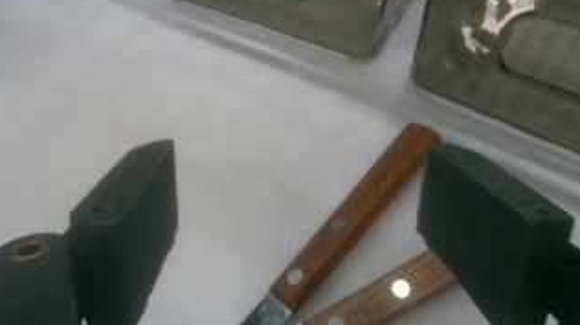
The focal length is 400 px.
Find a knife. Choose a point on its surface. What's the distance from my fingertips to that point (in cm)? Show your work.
Where the fingertips would meet: pixel (293, 160), depth ≈ 11.2 cm
Knife: pixel (349, 221), depth ≈ 15.9 cm
Forward = object depth − fingertip depth = 15.9 − 11.2 = 4.7 cm
Right of the fingertips ≈ 2.6 cm
Down from the fingertips ≈ 2.7 cm
Total distance = √(forward² + right² + down²) = √(4.7² + 2.6² + 2.7²) = 6.0 cm
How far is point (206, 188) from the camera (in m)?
0.190
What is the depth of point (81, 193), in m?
0.199
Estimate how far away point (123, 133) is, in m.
0.215
